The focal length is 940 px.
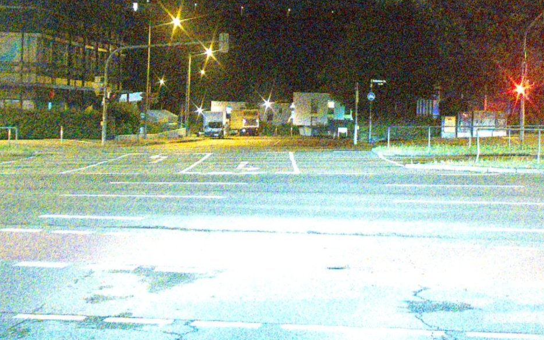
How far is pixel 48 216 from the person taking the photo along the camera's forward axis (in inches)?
554

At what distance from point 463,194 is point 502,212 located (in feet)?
9.96

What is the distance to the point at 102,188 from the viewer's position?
19.4 m

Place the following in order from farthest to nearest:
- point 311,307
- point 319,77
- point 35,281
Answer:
point 319,77 > point 35,281 > point 311,307

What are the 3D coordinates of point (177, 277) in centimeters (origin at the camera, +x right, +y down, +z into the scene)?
(-89, 96, 906)

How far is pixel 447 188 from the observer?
63.8 feet

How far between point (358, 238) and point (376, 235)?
0.34 meters

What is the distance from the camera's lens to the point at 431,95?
64.2 meters

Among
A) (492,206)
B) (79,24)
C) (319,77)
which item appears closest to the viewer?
(492,206)

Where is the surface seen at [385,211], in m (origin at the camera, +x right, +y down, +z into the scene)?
(1.84, 0.65, 15.19)

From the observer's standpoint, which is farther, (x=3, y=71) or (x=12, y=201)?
(x=3, y=71)

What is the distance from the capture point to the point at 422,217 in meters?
14.5

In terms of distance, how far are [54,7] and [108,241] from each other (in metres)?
51.5

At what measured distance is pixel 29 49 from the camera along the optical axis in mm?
60002

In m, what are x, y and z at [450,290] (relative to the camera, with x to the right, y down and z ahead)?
(1.63, 1.05, 8.51)

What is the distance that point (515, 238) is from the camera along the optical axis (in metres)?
12.4

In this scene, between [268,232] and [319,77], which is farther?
[319,77]

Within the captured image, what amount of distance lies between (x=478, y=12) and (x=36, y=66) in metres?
29.0

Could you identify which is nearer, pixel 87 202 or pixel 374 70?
pixel 87 202

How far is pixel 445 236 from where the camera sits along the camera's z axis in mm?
12414

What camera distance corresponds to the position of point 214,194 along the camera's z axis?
18.0 m

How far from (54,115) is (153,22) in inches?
574

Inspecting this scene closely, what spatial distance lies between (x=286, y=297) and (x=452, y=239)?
448 cm
